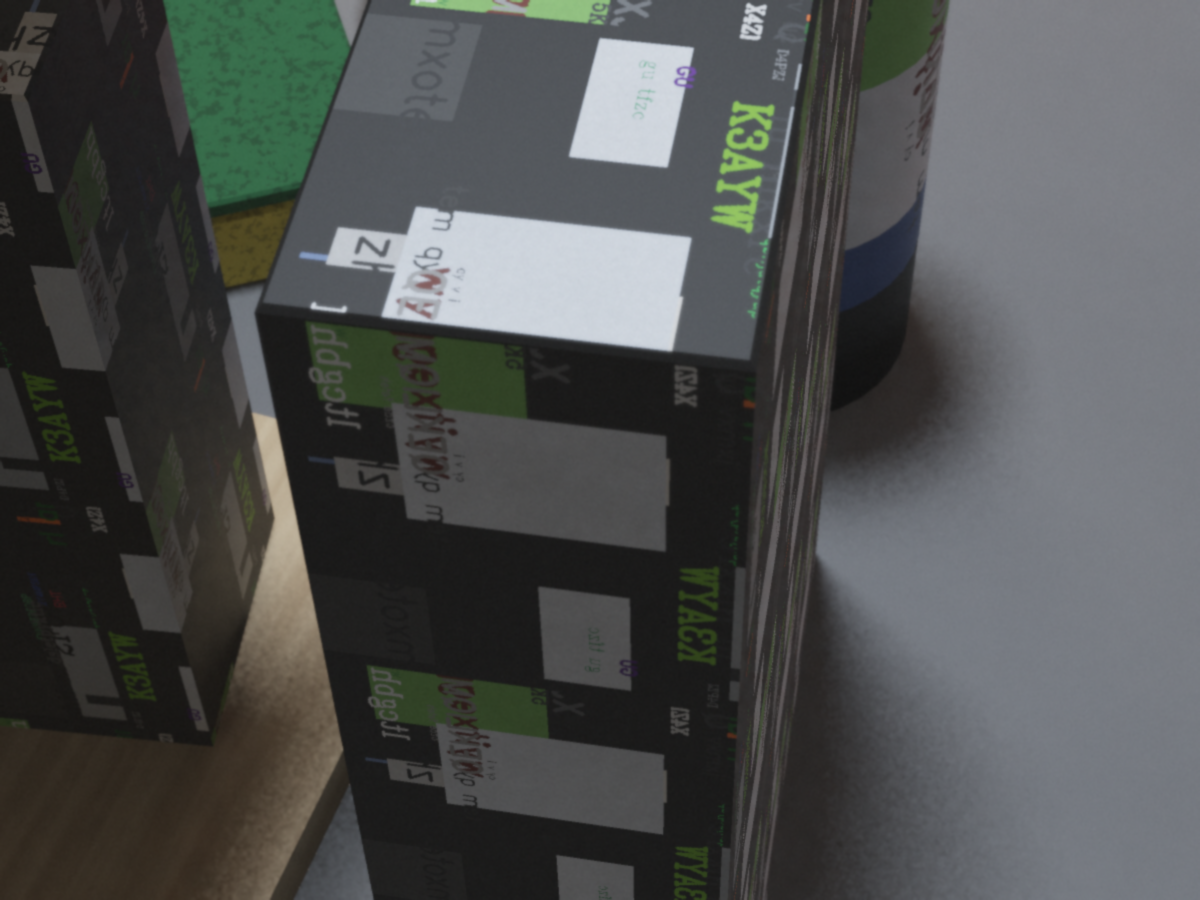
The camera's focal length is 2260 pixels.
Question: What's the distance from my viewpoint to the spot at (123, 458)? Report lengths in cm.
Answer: 44.3 cm

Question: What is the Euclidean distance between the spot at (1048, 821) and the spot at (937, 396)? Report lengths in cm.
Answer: 13.1 cm

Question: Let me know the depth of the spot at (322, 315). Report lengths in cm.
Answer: 22.4 cm

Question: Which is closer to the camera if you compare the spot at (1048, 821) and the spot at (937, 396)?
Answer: the spot at (1048, 821)

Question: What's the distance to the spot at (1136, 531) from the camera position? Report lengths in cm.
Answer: 58.0 cm

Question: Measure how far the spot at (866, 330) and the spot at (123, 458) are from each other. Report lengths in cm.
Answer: 22.1 cm

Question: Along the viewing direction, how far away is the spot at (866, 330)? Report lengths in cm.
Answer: 58.8 cm

